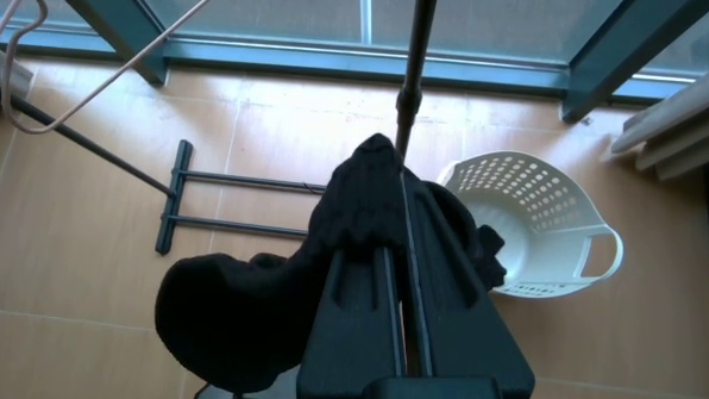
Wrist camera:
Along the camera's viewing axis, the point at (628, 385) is 113.1 centimeters out.
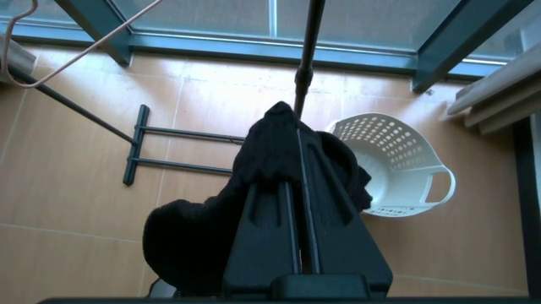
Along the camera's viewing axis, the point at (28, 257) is 121.8 centimeters out.
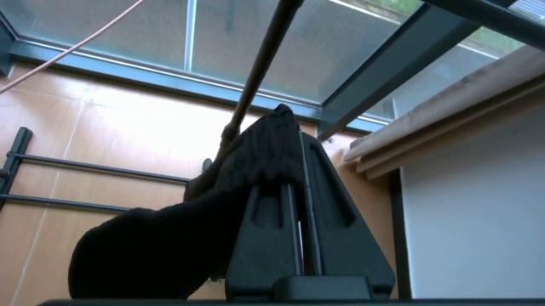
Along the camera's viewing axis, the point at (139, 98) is 130.6 centimeters out.
